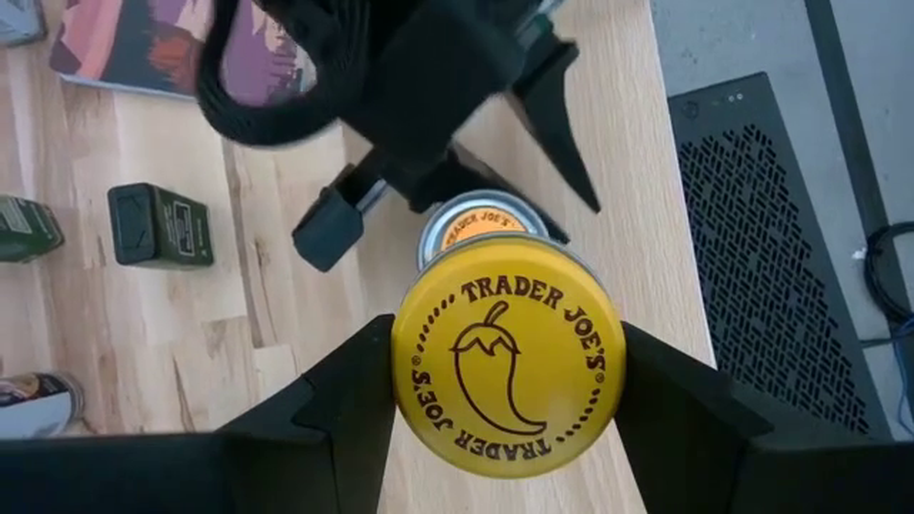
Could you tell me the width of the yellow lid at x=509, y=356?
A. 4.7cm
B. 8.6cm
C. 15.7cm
A.
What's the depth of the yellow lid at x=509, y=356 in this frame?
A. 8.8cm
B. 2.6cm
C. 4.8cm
A.
